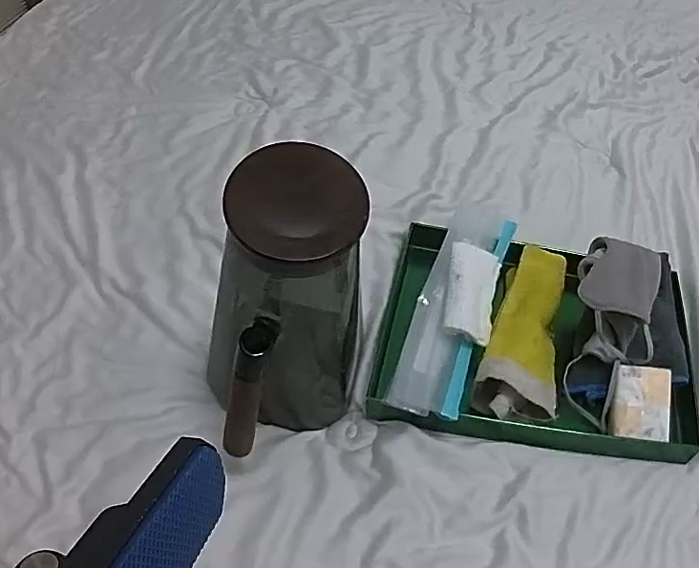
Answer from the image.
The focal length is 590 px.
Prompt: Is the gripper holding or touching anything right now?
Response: No, the gripper doesn't appear to be holding or touching anything.

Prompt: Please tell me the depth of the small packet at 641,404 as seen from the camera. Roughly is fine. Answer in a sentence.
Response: I'd estimate 45 cm.

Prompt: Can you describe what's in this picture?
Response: A dark see-through pitcher with a brown lid stands on a wrinkled white sheet beside a green tray of cloths and small items, with part of a gripper at the lower left.

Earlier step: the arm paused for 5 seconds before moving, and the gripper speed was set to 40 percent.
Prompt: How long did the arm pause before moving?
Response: 5 seconds

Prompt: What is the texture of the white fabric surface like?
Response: Wrinkled and creased

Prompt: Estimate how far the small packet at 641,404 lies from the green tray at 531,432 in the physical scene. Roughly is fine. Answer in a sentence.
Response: My estimate is 10 cm.

